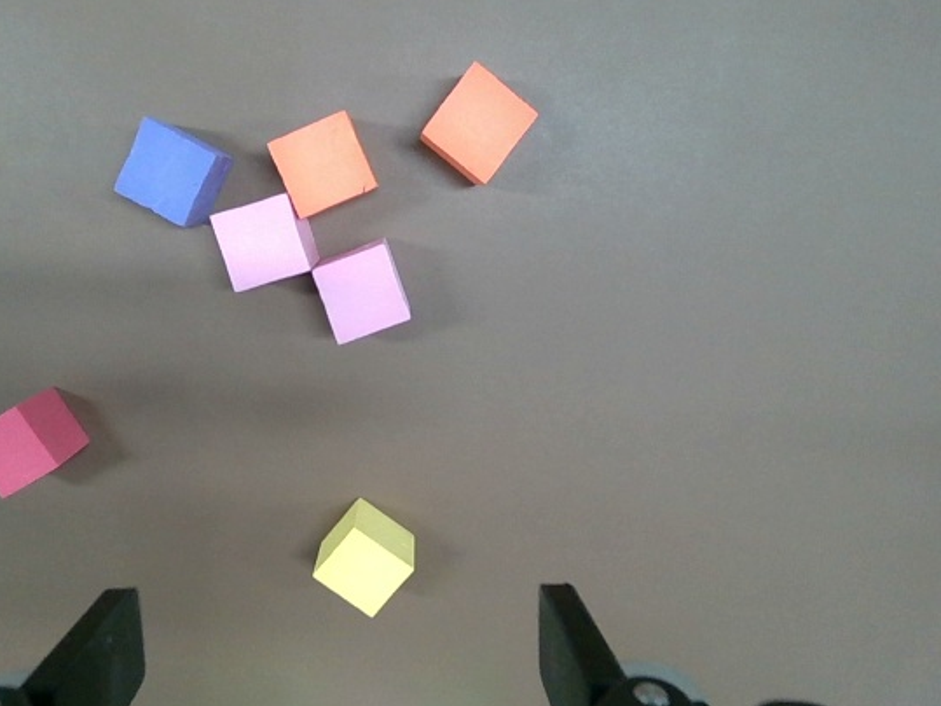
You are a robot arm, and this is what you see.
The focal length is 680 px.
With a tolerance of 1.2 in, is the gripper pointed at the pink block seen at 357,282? no
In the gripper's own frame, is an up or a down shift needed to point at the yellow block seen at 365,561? down
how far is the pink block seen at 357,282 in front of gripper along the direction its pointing 354 mm
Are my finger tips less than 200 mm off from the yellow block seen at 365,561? no
